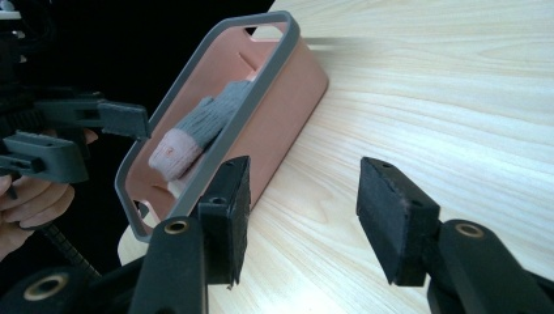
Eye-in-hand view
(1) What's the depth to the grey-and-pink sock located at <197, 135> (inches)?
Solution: 12.3
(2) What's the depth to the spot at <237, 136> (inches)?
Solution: 10.4
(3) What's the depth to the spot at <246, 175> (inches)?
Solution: 3.7
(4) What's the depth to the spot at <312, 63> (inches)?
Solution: 11.9
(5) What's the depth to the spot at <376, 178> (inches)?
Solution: 3.5
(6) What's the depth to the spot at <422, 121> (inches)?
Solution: 9.4
